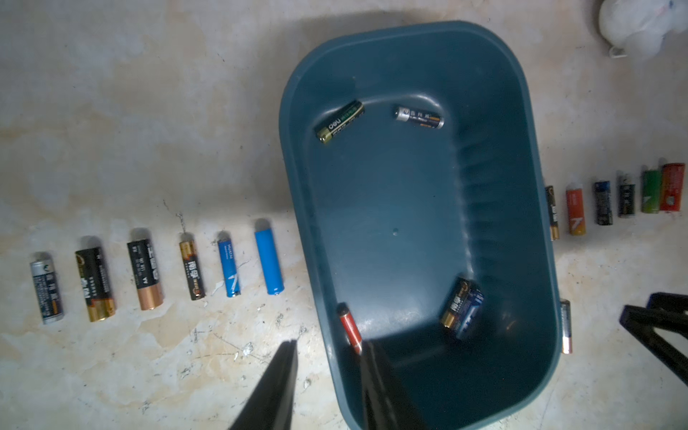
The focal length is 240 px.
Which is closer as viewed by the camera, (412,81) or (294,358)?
(294,358)

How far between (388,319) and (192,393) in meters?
0.170

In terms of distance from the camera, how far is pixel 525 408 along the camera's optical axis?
0.799 ft

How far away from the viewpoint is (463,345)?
0.218 meters

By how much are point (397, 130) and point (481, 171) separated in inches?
3.07

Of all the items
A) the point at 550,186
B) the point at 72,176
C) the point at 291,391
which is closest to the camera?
the point at 291,391

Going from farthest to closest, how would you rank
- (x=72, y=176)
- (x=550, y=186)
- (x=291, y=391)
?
(x=550, y=186) → (x=72, y=176) → (x=291, y=391)

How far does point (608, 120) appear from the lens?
0.817ft

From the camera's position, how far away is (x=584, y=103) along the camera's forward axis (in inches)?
9.60

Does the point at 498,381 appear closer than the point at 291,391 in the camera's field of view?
No

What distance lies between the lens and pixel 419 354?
216 mm

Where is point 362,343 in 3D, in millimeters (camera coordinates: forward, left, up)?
(204, -22, -101)

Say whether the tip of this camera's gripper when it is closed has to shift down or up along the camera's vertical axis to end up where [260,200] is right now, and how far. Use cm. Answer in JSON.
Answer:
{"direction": "up", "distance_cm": 6.2}

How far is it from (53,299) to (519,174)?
34.5 centimetres

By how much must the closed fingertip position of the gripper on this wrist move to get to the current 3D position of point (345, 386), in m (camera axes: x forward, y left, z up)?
(0.051, -0.006, -0.047)

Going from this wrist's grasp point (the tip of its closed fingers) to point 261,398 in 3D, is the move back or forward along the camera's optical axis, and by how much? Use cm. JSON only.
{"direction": "back", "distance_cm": 2.9}

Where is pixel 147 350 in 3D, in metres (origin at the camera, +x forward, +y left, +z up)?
(0.188, 0.147, -0.098)

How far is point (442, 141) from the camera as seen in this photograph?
21.7cm

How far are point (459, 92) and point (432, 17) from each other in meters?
0.076

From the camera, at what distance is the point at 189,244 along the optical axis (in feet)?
0.598

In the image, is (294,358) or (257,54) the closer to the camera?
(294,358)

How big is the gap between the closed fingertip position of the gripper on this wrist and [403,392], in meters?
0.033

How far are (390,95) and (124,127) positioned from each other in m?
0.208

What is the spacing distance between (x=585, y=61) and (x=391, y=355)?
333 millimetres

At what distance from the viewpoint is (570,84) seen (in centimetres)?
24.1

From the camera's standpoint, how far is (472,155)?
0.682 ft

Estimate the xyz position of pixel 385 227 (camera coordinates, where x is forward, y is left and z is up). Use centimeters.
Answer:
(21.0, -4.3, -0.9)
